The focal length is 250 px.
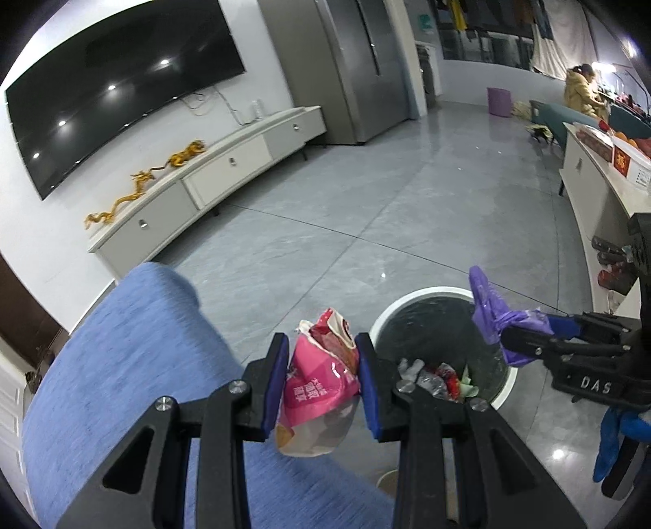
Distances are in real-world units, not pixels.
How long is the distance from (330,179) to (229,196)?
756 mm

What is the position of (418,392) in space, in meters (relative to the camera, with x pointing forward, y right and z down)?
(0.075, 0.033, 0.041)

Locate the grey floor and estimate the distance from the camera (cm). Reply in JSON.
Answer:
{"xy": [366, 212], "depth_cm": 109.4}

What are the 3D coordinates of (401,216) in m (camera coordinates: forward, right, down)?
(1.014, 0.339, -0.248)

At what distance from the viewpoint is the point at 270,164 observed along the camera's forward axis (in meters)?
1.543

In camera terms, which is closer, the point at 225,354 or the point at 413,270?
the point at 225,354

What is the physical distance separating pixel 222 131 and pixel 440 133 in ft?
5.614

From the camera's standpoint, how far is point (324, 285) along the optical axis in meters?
0.852

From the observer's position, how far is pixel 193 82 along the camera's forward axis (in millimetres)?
1072

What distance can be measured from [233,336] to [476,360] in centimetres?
71.8

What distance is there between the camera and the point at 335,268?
0.896m

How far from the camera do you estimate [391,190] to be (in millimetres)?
1182

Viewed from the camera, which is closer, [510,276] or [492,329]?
[492,329]

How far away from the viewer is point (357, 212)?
1.109 metres

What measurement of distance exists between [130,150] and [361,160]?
4.893 ft

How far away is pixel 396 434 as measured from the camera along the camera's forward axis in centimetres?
6.7

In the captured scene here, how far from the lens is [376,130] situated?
69.07 inches

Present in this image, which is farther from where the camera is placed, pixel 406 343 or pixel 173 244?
pixel 173 244

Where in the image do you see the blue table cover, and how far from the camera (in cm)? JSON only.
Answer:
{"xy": [134, 366], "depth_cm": 18.6}

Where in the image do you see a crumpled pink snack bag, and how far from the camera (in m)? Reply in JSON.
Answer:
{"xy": [322, 383], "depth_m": 0.097}
